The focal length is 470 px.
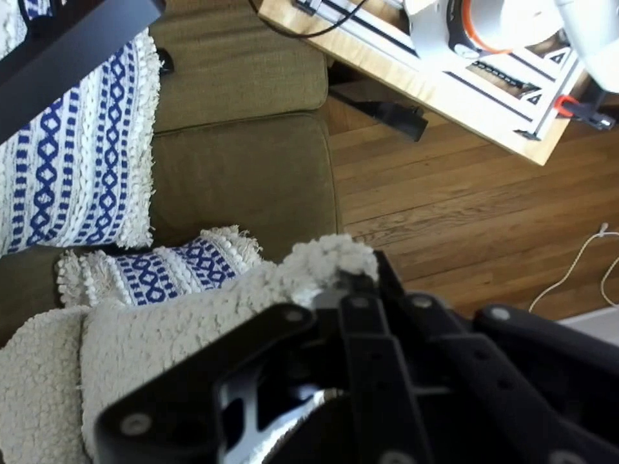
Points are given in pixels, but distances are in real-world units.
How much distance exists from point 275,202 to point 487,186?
0.984 meters

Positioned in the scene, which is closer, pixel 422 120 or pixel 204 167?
pixel 204 167

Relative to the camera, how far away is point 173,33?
3.258 feet

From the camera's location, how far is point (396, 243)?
1.760m

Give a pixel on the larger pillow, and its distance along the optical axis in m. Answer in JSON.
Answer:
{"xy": [50, 180], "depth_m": 0.762}

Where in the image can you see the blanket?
[160, 348]

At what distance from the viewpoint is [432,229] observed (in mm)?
1775

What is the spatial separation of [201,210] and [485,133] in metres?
0.625

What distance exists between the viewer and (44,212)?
76.8cm

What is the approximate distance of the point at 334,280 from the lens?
0.476ft

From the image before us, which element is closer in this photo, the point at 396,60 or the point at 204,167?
the point at 396,60

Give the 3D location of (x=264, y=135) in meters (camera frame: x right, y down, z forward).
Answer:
(-0.106, -0.225, 1.090)

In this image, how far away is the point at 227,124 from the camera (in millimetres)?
1066

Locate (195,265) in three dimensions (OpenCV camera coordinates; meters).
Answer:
(-0.246, 0.072, 1.005)

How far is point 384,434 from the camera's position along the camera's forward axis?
7.5 centimetres

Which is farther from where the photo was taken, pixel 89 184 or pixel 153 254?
pixel 153 254

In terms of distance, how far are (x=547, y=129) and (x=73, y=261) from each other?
0.960 metres

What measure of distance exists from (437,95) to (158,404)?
0.923 m

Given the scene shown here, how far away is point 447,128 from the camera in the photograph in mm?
1702
